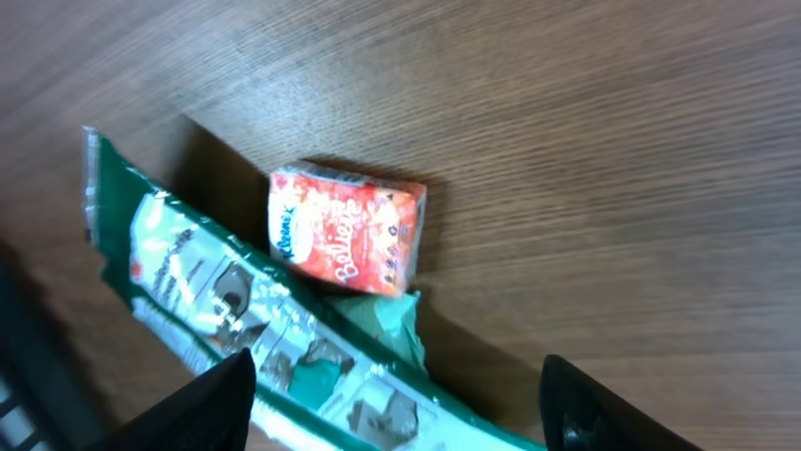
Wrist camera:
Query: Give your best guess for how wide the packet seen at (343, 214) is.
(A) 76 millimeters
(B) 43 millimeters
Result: (A) 76 millimeters
